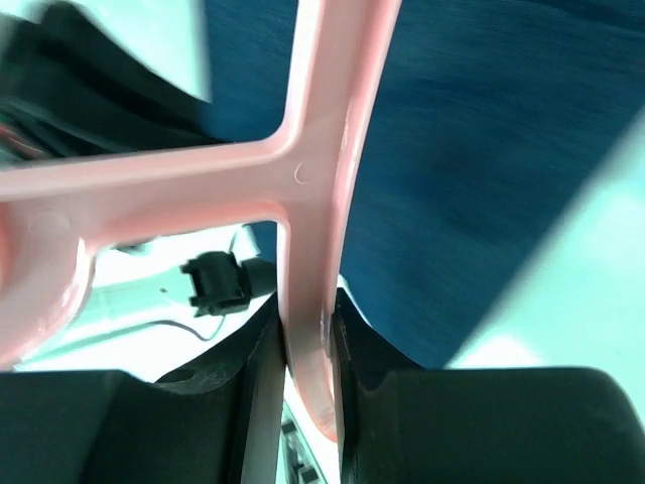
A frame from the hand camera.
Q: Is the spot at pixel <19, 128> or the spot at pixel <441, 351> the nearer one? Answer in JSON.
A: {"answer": "spot at pixel <19, 128>"}
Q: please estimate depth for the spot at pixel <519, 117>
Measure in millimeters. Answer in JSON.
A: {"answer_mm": 165}
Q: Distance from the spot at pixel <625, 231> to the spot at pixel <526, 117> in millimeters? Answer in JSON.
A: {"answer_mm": 58}
